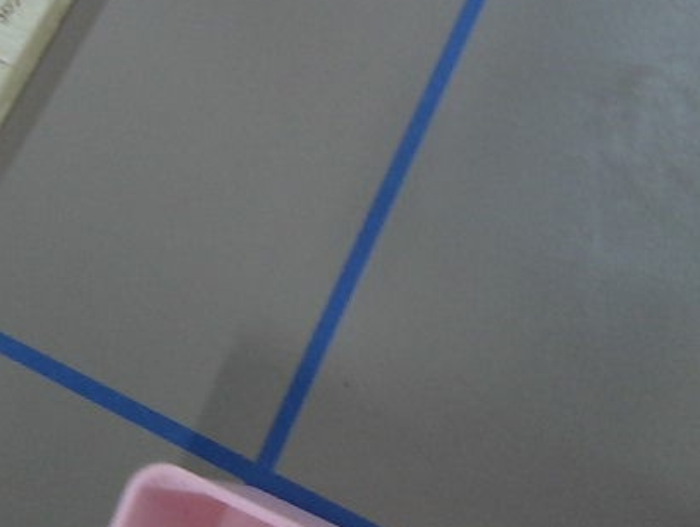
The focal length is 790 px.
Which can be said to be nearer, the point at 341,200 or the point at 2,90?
the point at 341,200

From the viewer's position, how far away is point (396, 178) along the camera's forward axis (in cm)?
41.6

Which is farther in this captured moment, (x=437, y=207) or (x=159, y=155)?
(x=159, y=155)

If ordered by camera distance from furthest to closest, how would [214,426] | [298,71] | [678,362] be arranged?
[298,71] > [214,426] > [678,362]

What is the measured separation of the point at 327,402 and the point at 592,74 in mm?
216

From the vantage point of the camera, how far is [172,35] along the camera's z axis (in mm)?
457

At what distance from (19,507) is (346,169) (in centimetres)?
24.3

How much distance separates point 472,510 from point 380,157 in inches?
7.12

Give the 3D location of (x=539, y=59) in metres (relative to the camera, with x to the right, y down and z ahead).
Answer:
(0.100, -0.108, 0.418)

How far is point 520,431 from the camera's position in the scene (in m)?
0.378

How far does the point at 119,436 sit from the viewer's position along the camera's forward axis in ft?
1.341

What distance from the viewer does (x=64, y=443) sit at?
413 millimetres

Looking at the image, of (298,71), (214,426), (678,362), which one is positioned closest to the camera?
(678,362)

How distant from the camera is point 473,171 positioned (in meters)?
0.411

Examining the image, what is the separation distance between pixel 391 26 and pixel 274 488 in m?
0.252

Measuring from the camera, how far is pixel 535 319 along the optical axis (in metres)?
0.389

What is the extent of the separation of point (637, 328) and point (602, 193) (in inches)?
2.68

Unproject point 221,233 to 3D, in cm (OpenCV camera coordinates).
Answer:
(-6.9, -1.6, 42.6)

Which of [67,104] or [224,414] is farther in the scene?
[67,104]

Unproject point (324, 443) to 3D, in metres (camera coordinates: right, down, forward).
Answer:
(-0.013, 0.087, 0.391)

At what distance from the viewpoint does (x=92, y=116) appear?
0.454 metres

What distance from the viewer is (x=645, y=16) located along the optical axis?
41.4cm

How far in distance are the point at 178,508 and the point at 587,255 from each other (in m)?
0.223
